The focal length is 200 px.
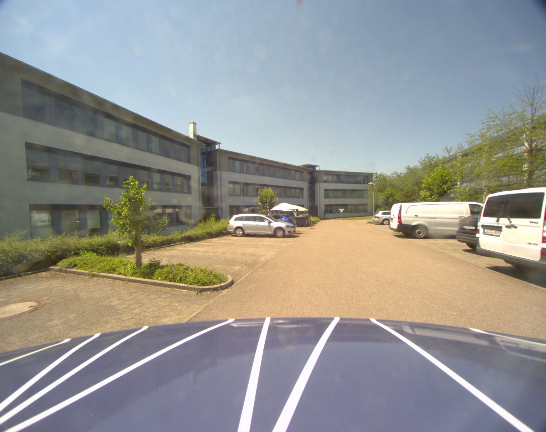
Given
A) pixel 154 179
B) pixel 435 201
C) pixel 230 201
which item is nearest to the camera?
pixel 435 201

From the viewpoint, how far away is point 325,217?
4073cm

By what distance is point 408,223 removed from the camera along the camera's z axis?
10601 mm

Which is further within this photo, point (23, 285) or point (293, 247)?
point (293, 247)

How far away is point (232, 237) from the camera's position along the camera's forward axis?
1350 cm

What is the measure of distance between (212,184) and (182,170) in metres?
5.58

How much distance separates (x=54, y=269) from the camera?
5.53 metres

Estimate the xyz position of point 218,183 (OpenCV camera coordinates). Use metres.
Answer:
(-6.93, -4.03, 25.51)

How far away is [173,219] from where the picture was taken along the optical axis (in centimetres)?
1959

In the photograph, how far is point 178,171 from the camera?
19944 mm

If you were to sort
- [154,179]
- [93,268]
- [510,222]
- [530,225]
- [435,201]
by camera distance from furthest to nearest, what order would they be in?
[154,179] > [435,201] > [93,268] > [510,222] > [530,225]

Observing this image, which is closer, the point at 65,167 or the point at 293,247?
the point at 293,247

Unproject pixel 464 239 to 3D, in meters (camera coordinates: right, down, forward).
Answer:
(6.41, 0.78, 6.98)

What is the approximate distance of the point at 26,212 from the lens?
10178mm

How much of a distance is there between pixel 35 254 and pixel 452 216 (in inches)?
626

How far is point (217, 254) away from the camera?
8.11 m

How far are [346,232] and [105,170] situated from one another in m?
18.1

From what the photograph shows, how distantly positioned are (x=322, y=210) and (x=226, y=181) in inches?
915

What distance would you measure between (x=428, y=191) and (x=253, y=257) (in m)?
11.7

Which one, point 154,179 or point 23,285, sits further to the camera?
point 154,179

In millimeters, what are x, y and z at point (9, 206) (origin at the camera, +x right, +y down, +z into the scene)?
(-12902, -489, 9661)

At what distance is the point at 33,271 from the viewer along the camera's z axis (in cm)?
512

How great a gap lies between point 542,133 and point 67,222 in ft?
95.3
